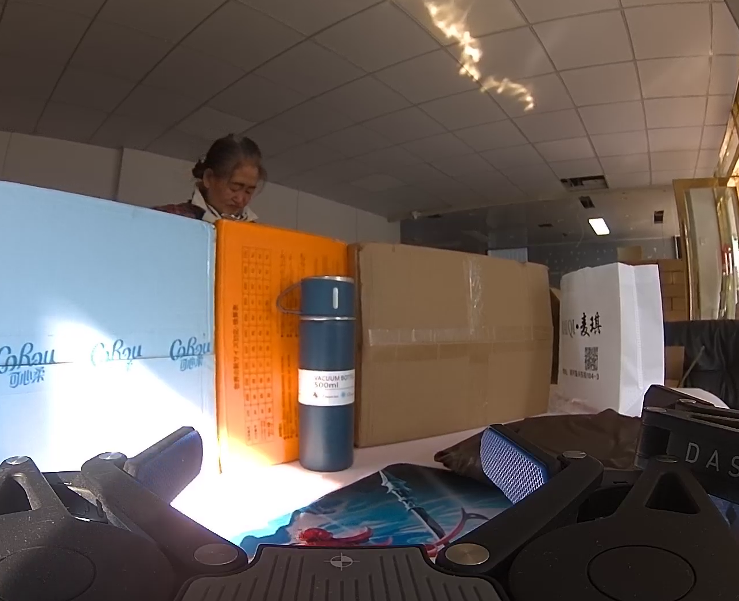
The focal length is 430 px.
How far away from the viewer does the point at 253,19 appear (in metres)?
2.012

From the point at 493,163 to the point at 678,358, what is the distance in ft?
10.893

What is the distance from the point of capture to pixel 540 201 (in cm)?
533.7

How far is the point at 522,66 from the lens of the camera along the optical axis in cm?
248.4

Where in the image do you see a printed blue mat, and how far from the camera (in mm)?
[375,510], 346 mm

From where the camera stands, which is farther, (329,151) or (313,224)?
(313,224)

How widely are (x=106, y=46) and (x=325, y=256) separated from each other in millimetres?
2603

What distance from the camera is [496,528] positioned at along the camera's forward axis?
70 mm

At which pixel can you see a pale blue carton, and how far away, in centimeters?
(49,331), 25.9 centimeters

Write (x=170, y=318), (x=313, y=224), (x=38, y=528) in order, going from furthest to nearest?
(x=313, y=224) > (x=170, y=318) > (x=38, y=528)

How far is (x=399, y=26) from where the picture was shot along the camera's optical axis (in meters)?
2.167

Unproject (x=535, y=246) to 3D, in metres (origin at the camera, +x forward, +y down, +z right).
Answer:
(6.018, -0.817, 2.464)

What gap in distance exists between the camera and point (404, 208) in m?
5.836

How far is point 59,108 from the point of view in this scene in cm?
247.7

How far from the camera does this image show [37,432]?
23.7 cm

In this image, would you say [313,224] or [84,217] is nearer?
[84,217]

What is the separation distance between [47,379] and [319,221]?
5.170m

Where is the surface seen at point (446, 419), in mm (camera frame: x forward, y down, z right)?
(619, 177, 116)

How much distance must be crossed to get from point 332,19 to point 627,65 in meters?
1.984
